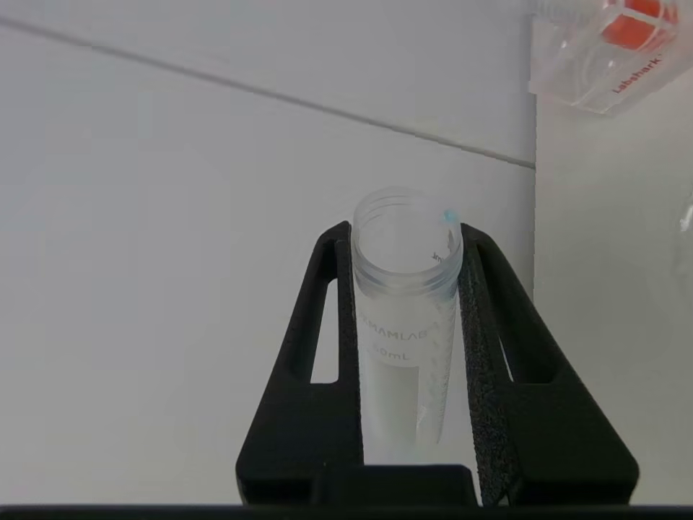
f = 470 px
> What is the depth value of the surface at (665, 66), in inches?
11.0 in
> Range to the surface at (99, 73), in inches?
14.2 in
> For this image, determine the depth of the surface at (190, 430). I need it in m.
0.325 m
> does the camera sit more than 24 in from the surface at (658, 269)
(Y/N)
N
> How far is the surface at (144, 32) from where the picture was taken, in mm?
375 mm
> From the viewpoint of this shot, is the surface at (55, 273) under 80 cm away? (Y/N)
Y
